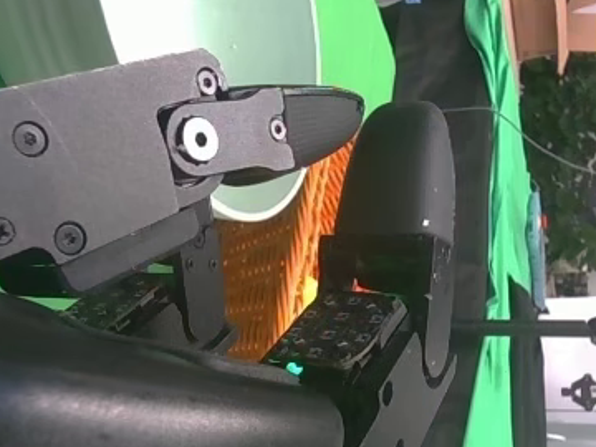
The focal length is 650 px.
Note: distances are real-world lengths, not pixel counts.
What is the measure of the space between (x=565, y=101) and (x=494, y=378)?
3723 millimetres

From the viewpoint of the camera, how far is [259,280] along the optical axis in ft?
1.167

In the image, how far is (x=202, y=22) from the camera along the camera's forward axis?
0.378 m

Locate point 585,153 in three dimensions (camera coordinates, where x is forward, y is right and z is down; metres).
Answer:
(4.283, 1.965, -0.483)

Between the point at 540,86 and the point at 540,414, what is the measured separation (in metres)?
3.403

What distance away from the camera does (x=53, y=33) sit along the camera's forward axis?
238mm

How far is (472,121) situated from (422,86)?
13.0 cm

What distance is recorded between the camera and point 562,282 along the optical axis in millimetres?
4382

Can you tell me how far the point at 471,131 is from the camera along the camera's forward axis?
3.744 feet

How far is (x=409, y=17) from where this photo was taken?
1.328 metres

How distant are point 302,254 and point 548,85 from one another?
14.148 ft

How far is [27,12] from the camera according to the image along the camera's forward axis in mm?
241

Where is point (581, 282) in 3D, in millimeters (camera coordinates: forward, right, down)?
(4363, 1996, 411)

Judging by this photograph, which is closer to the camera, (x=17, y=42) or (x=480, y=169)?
(x=17, y=42)

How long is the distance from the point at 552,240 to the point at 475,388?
342.7 cm

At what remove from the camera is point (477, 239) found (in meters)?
1.030

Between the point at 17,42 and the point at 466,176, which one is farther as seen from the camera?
the point at 466,176

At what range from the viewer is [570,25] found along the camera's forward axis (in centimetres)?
241.8

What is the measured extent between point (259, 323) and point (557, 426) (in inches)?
59.99

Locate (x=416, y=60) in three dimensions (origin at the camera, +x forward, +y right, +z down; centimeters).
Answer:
(126.1, 23.3, -31.8)
